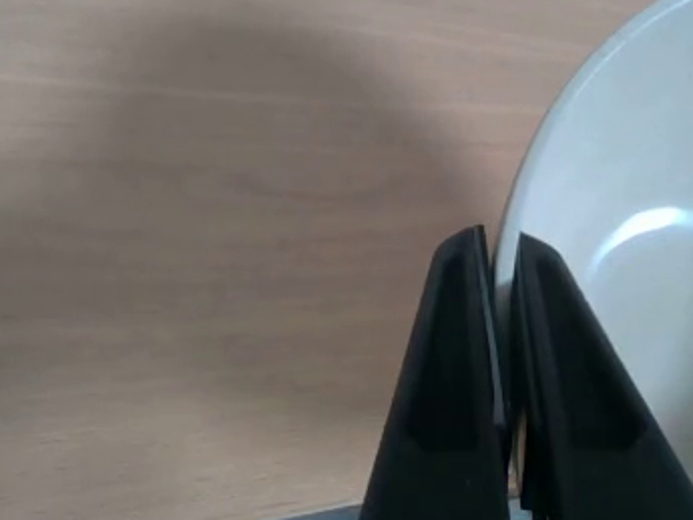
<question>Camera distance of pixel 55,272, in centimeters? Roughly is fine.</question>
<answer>18</answer>
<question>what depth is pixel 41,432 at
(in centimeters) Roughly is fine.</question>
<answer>16</answer>
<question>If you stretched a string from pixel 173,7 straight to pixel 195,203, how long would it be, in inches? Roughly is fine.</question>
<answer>3</answer>
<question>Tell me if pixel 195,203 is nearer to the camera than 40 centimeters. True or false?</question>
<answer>True.</answer>
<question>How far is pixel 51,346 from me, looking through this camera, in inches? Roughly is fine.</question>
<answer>7</answer>
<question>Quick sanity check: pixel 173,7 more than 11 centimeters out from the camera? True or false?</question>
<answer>True.</answer>
